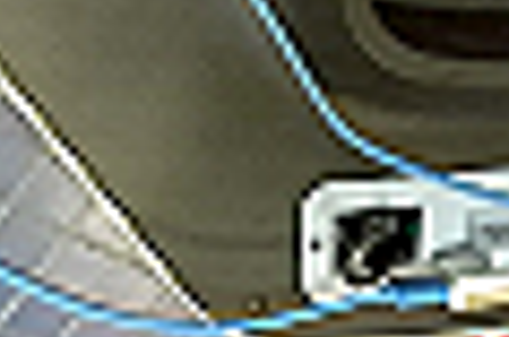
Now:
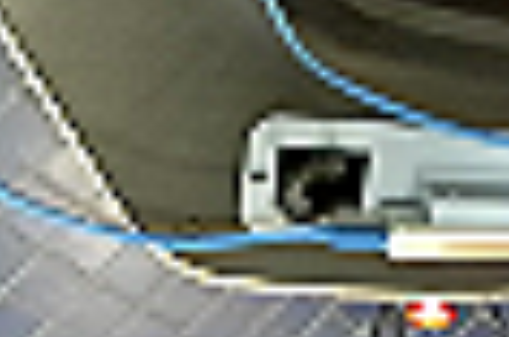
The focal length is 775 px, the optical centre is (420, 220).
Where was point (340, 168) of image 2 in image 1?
[393, 226]
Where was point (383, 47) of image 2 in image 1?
[425, 104]
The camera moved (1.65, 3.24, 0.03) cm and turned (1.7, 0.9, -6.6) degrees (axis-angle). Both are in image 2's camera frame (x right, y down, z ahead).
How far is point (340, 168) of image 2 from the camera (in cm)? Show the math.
Match in image 1: (393, 226)
Lens distortion: small
Without the rotation = (393, 226) rotated by (-1.7, -0.9, 6.6) degrees = (379, 245)
Shift in y = 245 - 168 = 77 px
Pixels from centre = 245 - 220 = 25 px
Depth = (focal length * move down - pixels from centre * move ahead) / shift = (775 * 3.24 - 25 * 0.03) / 77 = (2511 - 0.75) / 77 = 2510.25 / 77 = 32.6 cm
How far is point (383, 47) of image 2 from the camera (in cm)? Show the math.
Match in image 1: (425, 104)
Lens distortion: small
Without the rotation = (425, 104) rotated by (-1.7, -0.9, 6.6) degrees = (425, 128)
Shift in y = 128 - 47 = 81 px
Pixels from centre = 128 - 220 = -92 px
Depth = (focal length * move down - pixels from centre * move ahead) / shift = (775 * 3.24 - (-92) * 0.03) / 81 = (2511 - (-2.76)) / 81 = 2513.76 / 81 = 31.0 cm
